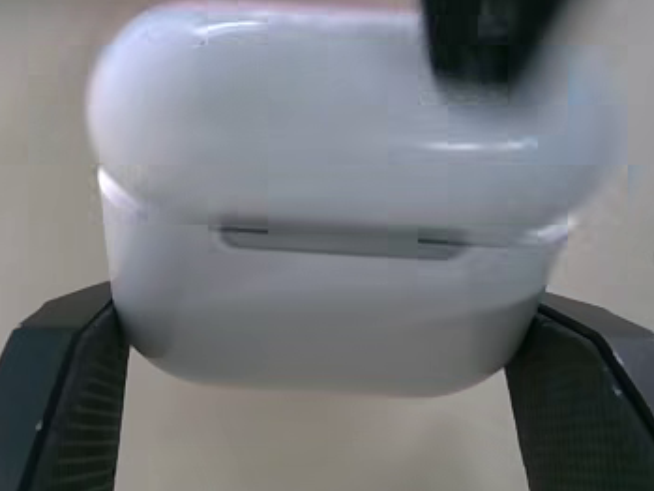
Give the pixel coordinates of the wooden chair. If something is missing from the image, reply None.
None
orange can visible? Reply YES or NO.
NO
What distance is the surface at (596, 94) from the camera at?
7.2 cm
